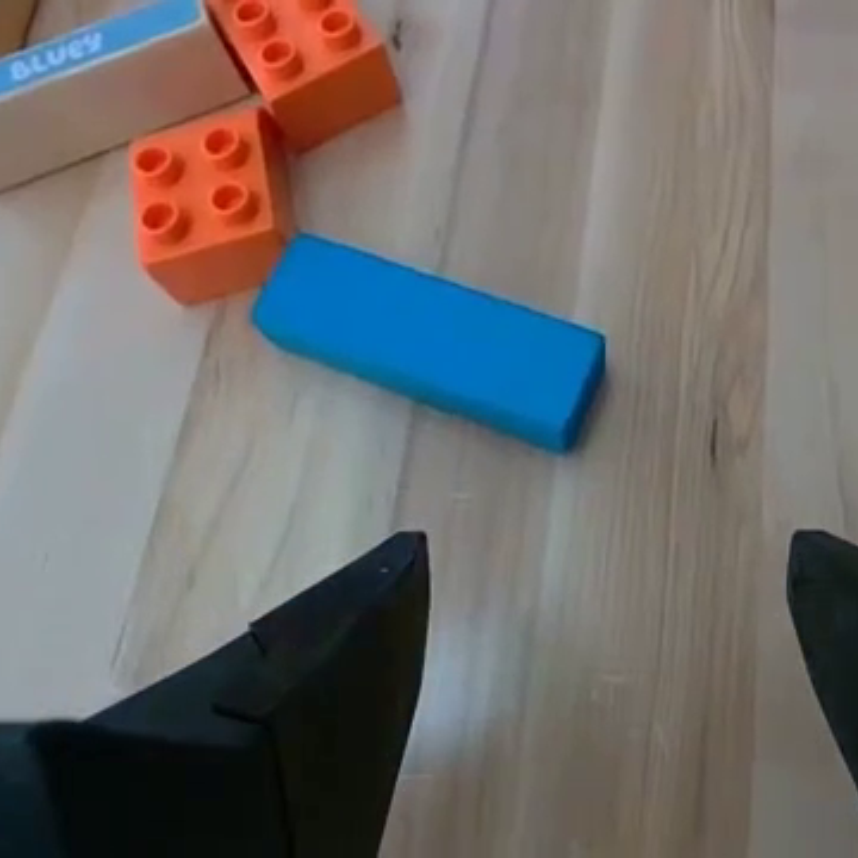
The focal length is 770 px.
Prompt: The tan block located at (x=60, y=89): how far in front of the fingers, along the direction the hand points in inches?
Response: 4.2 in

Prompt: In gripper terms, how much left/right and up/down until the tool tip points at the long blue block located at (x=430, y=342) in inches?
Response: left: 1.3 in, up: 0.7 in

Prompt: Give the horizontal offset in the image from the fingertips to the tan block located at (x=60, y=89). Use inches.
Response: left: 5.0 in

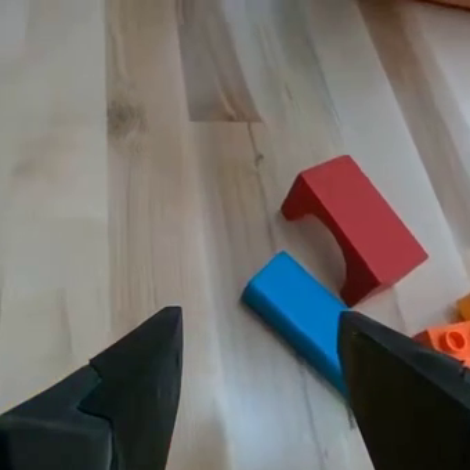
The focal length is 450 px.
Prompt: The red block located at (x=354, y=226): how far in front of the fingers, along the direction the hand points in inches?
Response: 3.4 in

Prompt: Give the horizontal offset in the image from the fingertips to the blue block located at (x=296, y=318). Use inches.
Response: right: 0.8 in

